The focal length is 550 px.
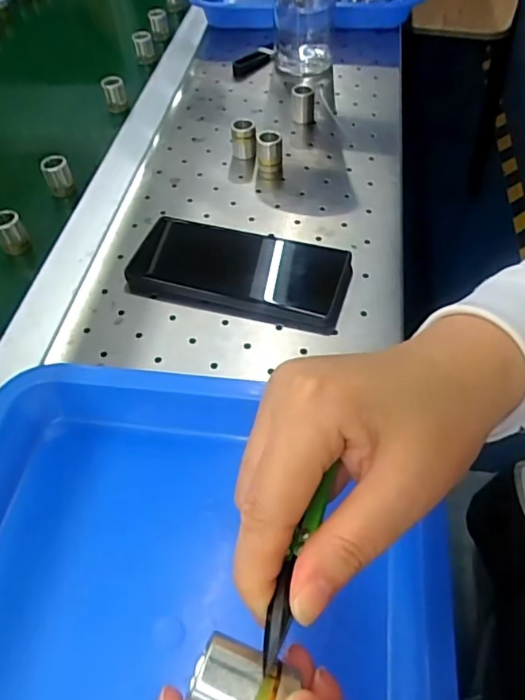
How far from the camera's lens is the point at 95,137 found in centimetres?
56.8

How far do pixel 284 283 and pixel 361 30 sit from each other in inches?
17.79

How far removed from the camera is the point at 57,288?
42.4cm

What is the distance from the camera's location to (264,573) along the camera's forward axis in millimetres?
175

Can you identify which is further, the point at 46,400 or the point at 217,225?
the point at 217,225

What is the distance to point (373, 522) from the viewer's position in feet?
0.568

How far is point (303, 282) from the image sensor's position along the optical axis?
40.1 centimetres

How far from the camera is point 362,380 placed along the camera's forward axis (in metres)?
0.183

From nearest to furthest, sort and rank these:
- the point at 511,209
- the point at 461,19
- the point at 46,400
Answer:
the point at 46,400, the point at 461,19, the point at 511,209

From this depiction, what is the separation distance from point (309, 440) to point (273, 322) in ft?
0.737

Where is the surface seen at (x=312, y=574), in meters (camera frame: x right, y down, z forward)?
(0.015, 0.069, 0.170)

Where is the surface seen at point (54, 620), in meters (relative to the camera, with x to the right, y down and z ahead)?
(-0.104, 0.135, 0.275)

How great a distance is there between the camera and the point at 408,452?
176 millimetres

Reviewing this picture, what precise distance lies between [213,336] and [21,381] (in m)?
0.129

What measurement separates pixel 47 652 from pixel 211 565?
0.088 m

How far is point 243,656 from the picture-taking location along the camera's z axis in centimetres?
16.8

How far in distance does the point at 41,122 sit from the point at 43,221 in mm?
142

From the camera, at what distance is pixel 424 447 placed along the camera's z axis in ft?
0.586

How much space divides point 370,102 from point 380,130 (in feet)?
0.173

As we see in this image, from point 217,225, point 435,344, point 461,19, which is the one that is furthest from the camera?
point 461,19

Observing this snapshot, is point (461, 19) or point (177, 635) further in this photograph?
point (461, 19)

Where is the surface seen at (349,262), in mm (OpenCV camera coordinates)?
(66, -67, 420)

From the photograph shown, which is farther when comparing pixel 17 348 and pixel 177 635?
pixel 17 348
